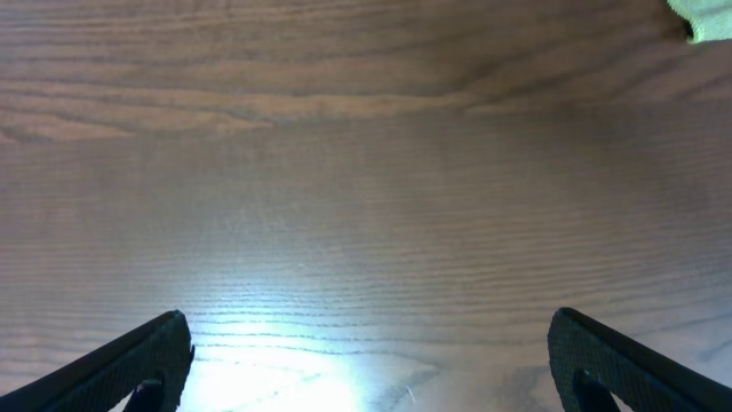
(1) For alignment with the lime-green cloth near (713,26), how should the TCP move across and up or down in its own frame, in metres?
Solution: right 0.231 / up 0.077
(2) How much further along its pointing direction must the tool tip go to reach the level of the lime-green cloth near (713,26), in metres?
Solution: 0.202
